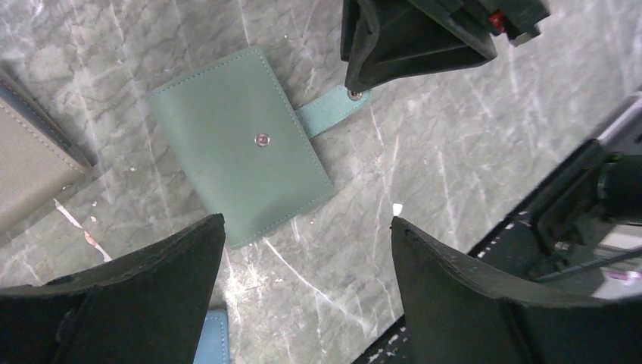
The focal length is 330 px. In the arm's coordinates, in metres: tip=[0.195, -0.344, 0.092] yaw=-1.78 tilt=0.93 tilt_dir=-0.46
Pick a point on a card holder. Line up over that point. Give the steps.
Card holder: pixel (241, 148)
Where the gripper would land: (281, 212)
Offset right in the image ≈ -0.024 m
Offset up in the image ≈ 0.039 m
Image right, in the arm's axes = (cos(yaw), sin(yaw)) = (cos(-1.78), sin(-1.78)) = (-0.208, -0.978)
Image up, in the arm's axes = (-sin(yaw), cos(yaw)) = (0.978, -0.208)
Move = offset right × image right + offset up × image up = -0.024 × (-0.208, -0.978) + 0.039 × (0.978, -0.208) = (0.043, 0.015) m
Goal = tip + move = (0.195, -0.344) + (0.043, 0.015) = (0.238, -0.329) m
Length of the move = √(0.043² + 0.015²) = 0.046 m
Lined up before the move (within 0.02 m)? 0.046 ≥ 0.02, so no
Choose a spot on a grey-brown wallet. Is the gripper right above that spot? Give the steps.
Grey-brown wallet: pixel (30, 168)
Where the gripper would land: (281, 212)
Offset right in the image ≈ -0.130 m
Offset up in the image ≈ 0.025 m
Image right, in the arm's axes = (cos(yaw), sin(yaw)) = (cos(-1.78), sin(-1.78)) = (-0.208, -0.978)
Image up, in the arm's axes = (-sin(yaw), cos(yaw)) = (0.978, -0.208)
Move = offset right × image right + offset up × image up = -0.130 × (-0.208, -0.978) + 0.025 × (0.978, -0.208) = (0.051, 0.122) m
Goal = tip + move = (0.195, -0.344) + (0.051, 0.122) = (0.246, -0.222) m
Length of the move = √(0.051² + 0.122²) = 0.132 m
Lined up (within 0.02 m)? 0.132 ≥ 0.02, so no
